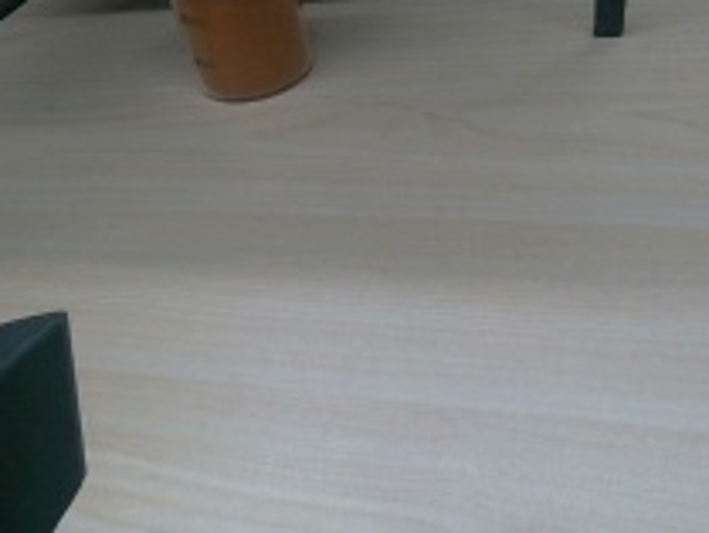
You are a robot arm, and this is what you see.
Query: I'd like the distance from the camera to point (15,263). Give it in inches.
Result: 12.6 inches
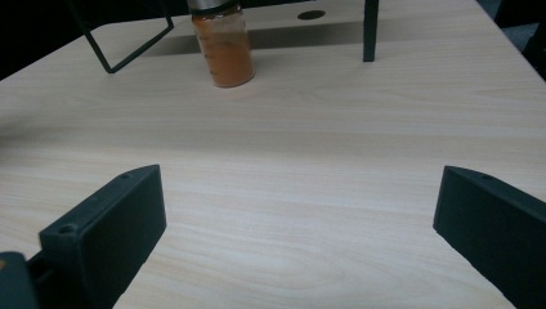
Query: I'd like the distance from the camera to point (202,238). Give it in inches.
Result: 8.4 inches
